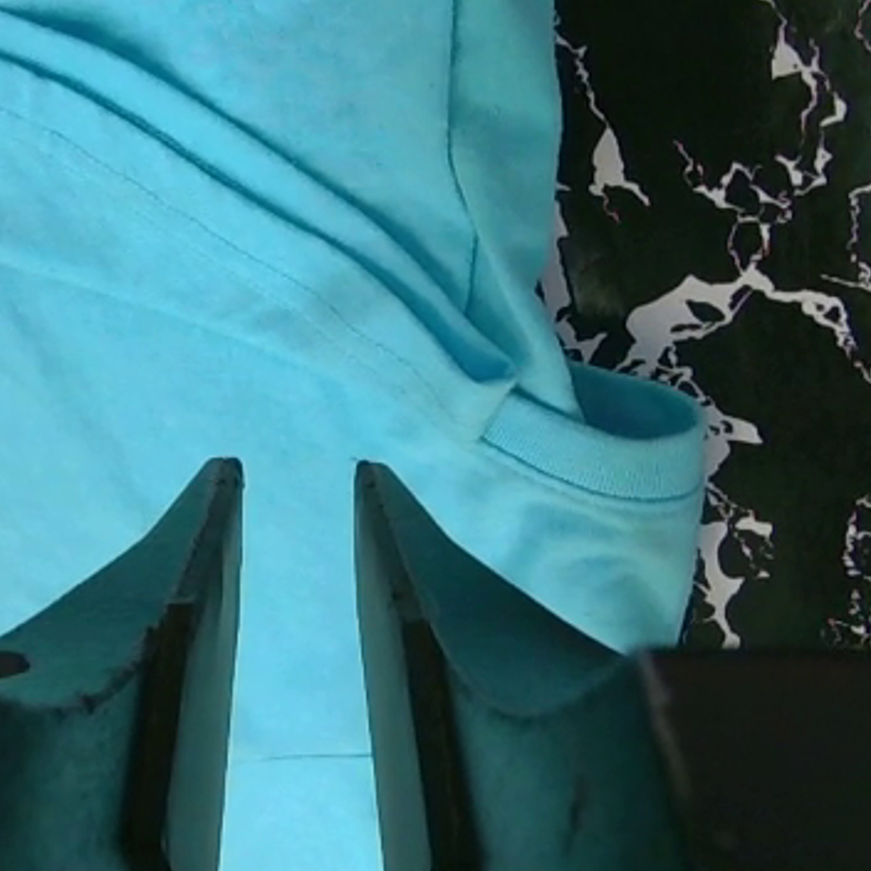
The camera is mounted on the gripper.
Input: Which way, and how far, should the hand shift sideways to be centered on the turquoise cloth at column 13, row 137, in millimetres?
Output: 63 millimeters to the left
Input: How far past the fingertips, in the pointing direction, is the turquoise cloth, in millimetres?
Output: about 95 millimeters
